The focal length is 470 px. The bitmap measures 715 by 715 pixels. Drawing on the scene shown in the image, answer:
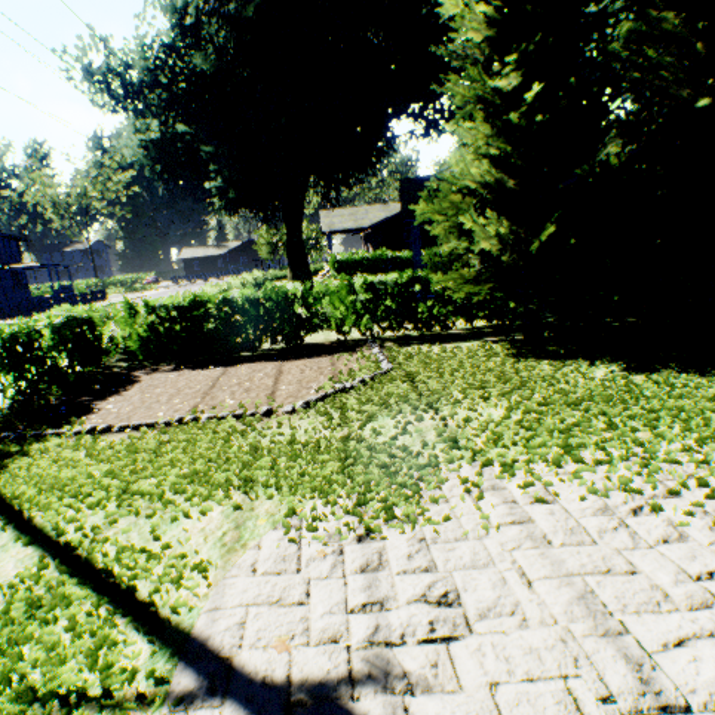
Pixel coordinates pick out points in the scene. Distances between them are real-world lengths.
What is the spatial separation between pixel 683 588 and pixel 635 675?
989 mm

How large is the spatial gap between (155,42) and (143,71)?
5.27ft

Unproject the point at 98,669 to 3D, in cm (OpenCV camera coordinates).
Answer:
(-174, 209, 298)

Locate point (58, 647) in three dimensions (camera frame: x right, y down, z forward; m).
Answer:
(-2.13, 2.07, 3.15)

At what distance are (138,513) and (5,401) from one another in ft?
23.0

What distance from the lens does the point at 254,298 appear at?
12893mm

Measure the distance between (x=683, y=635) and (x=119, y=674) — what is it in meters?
3.60

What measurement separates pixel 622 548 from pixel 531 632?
4.29ft

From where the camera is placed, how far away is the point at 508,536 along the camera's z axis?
13.9 ft

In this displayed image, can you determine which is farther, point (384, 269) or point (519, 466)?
point (384, 269)

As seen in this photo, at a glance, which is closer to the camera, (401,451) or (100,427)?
(401,451)

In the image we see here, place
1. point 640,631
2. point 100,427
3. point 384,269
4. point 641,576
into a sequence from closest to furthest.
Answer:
point 640,631 < point 641,576 < point 100,427 < point 384,269

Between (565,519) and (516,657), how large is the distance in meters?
1.73

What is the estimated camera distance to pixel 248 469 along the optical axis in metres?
5.84

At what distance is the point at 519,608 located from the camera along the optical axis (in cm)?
340

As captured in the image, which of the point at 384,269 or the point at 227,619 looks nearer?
the point at 227,619

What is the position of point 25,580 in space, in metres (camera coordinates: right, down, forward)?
(-2.96, 1.99, 3.94)

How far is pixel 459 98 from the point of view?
31.5ft

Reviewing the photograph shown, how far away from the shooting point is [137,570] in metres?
4.05

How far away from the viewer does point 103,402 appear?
9595 millimetres

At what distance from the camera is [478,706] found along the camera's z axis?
269 cm

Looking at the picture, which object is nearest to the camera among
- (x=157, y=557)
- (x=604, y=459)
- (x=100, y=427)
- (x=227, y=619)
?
(x=227, y=619)

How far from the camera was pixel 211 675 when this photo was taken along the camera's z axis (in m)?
2.95
